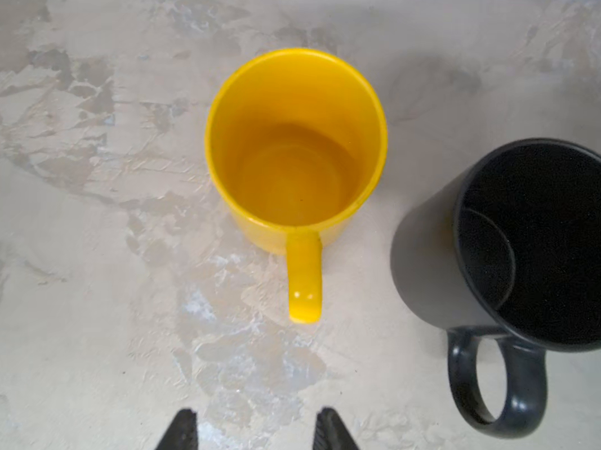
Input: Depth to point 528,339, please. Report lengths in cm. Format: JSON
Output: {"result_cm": 16.1}
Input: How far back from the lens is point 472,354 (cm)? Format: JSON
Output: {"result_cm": 23.1}
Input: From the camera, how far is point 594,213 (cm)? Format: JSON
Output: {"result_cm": 19.3}
